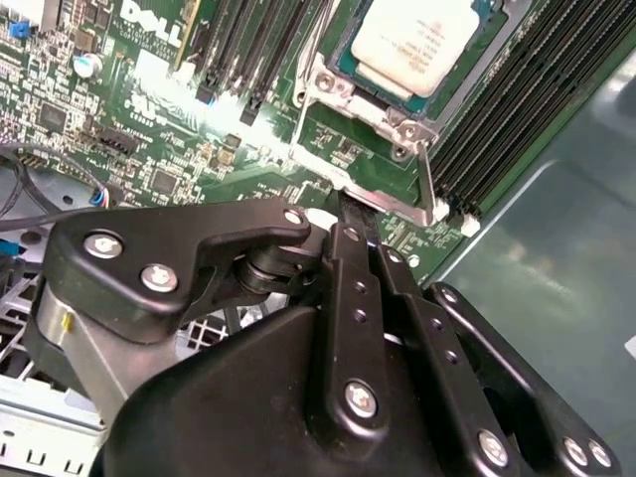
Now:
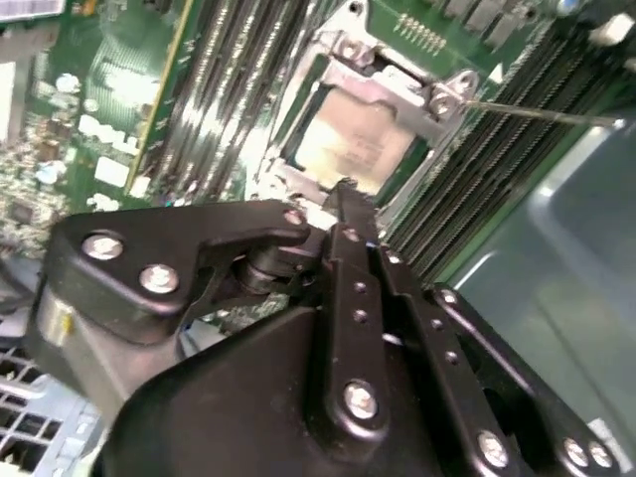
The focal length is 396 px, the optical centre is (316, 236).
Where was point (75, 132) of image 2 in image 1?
[115, 19]
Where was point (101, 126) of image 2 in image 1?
[143, 12]
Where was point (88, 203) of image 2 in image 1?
[125, 106]
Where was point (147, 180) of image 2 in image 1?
[192, 67]
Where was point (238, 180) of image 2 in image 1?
[286, 77]
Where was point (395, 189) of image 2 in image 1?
[451, 88]
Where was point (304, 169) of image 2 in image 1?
[359, 62]
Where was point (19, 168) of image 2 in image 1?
[53, 63]
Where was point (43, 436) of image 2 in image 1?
hidden
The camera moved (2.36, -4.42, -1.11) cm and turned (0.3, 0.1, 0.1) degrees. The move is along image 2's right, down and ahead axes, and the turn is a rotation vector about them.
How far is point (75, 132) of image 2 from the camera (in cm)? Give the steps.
In image 1: (115, 19)
Lens distortion: small
With the camera's turn undone = (115, 19) rotated by (-0.3, -0.1, -0.1) degrees = (114, 22)
Shift in y = 22 - 132 = -110 px
Pixels from centre = 22 - 236 = -214 px
Depth = (focal length · move down - pixels from centre · move ahead) / shift = (396 · (-4.42) - (-214) · (-1.11)) / (-110) = (-1750.32 - 237.54) / (-110) = -1987.86 / (-110) = 18.1 cm
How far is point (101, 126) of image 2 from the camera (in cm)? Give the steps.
In image 1: (143, 12)
Lens distortion: small
With the camera's turn undone = (143, 12) rotated by (-0.3, -0.1, -0.1) degrees = (142, 15)
Shift in y = 15 - 126 = -111 px
Pixels from centre = 15 - 236 = -221 px
Depth = (focal length · move down - pixels from centre · move ahead) / shift = (396 · (-4.42) - (-221) · (-1.11)) / (-111) = (-1750.32 - 245.31) / (-111) = -1995.63 / (-111) = 18.0 cm
